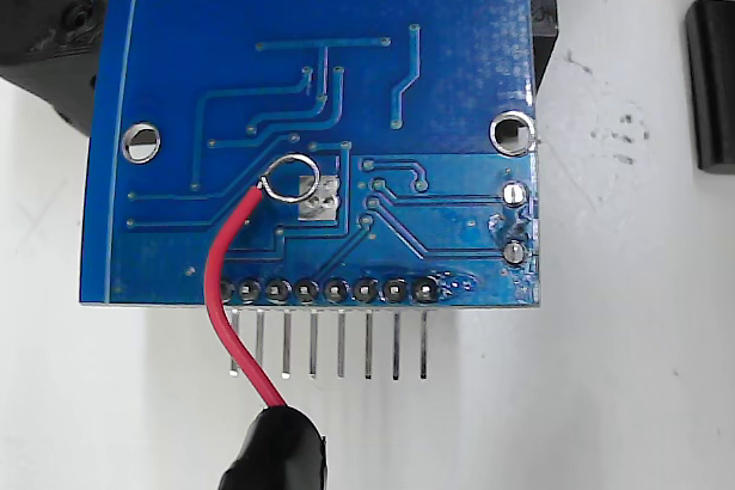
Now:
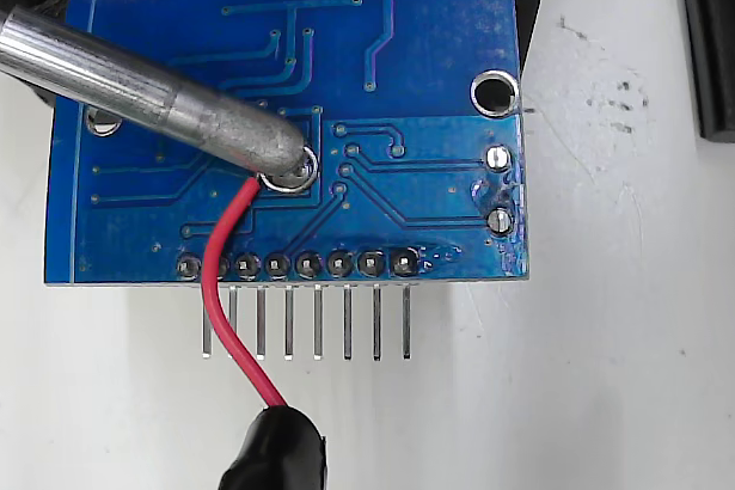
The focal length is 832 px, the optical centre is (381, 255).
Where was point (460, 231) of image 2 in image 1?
[478, 261]
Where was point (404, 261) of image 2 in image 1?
[426, 289]
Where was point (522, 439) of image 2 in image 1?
[524, 454]
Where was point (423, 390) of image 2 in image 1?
[431, 406]
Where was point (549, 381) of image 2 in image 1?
[550, 400]
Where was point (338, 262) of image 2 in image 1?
[364, 289]
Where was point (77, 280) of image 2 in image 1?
[112, 300]
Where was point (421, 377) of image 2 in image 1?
[432, 394]
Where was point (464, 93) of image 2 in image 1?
[484, 132]
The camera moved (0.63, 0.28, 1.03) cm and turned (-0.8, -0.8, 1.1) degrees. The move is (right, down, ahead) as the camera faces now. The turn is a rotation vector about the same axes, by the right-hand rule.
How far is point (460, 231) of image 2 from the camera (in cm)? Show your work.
Same point in image 1: (478, 261)
Lens distortion: small
With the camera's turn undone = (478, 261) rotated by (0.8, 0.8, -1.1) degrees = (490, 247)
Parallax in x = 490 - 460 = 30 px
Pixels from centre = 490 - 381 = 109 px
Depth = (focal length × move right - pixels from centre × move ahead) / parallax = (832 × 0.63 - 109 × 1.03) / 30 = (524.16 - 112.27) / 30 = 411.89 / 30 = 13.7 cm
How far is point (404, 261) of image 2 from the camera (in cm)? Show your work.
Same point in image 1: (426, 289)
Lens distortion: small
With the camera's turn undone = (426, 289) rotated by (0.8, 0.8, -1.1) degrees = (438, 276)
Parallax in x = 438 - 404 = 34 px
Pixels from centre = 438 - 381 = 57 px
Depth = (focal length × move right - pixels from centre × move ahead) / parallax = (832 × 0.63 - 57 × 1.03) / 34 = (524.16 - 58.71) / 34 = 465.45 / 34 = 13.7 cm
